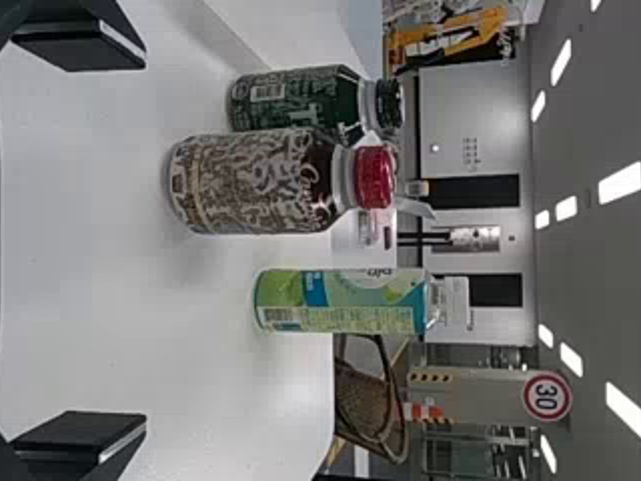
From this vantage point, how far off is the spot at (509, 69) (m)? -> Approximately 6.159 m
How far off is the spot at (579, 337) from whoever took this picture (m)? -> Approximately 4.542 m
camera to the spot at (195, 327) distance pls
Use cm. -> Approximately 29.1 cm
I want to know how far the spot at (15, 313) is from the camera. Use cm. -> Approximately 17.8 cm
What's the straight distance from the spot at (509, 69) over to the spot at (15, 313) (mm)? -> Approximately 7134 mm
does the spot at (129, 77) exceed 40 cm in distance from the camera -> No
